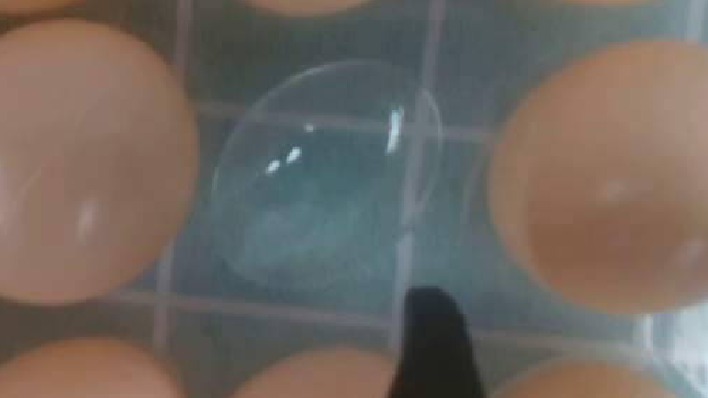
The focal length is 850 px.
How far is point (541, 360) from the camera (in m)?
0.180
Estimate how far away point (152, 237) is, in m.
0.143
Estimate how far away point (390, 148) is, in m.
0.174
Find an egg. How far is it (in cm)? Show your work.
Position in the image: (60, 153)
Edge pixels: (57, 21), (57, 303)
Apparent size = 303 - 21 = 282 px
Real size ~ 4.7 cm
Depth = focal length * real size / apparent size = 850 * 4.7 / 282 = 14.2 cm
